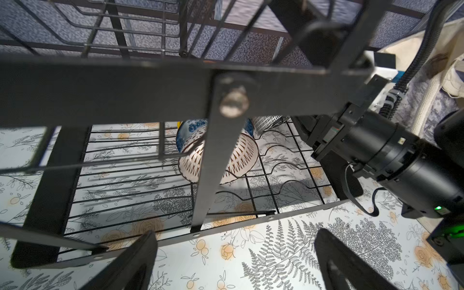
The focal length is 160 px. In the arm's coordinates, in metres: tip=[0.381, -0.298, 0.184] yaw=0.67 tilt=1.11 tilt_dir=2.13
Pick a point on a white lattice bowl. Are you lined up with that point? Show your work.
White lattice bowl: at (243, 157)
Where the gripper would land, going straight down: (208, 256)
Error right in the picture ≈ 0.040 m
Error up in the picture ≈ 0.124 m
Picture right, in the arm's axes = (cos(yaw), sin(yaw)) = (cos(0.67), sin(0.67)) = (0.784, 0.621)
Picture up, in the arm's axes = (-sin(yaw), cos(yaw)) = (-0.621, 0.784)
Move = error right × picture right + error up × picture up = 0.040 × (0.784, 0.621) + 0.124 × (-0.621, 0.784) = (-0.046, 0.122) m
Goal = tip + move = (0.381, -0.298) + (-0.046, 0.122) = (0.335, -0.176) m
Length of the move = √((-0.046)² + 0.122²) = 0.130 m
Lined up (within 0.02 m)? 0.130 ≥ 0.02, so no
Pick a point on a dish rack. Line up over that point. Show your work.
Dish rack: at (179, 210)
Where the gripper would land, going straight down: (208, 256)
Error right in the picture ≈ -0.048 m
Error up in the picture ≈ 0.053 m
Picture right, in the arm's axes = (cos(yaw), sin(yaw)) = (cos(0.67), sin(0.67)) = (0.784, 0.621)
Picture up, in the arm's axes = (-sin(yaw), cos(yaw)) = (-0.621, 0.784)
Move = error right × picture right + error up × picture up = -0.048 × (0.784, 0.621) + 0.053 × (-0.621, 0.784) = (-0.071, 0.012) m
Goal = tip + move = (0.381, -0.298) + (-0.071, 0.012) = (0.310, -0.286) m
Length of the move = √((-0.071)² + 0.012²) = 0.072 m
Lined up before moving (within 0.02 m)? 0.072 ≥ 0.02, so no
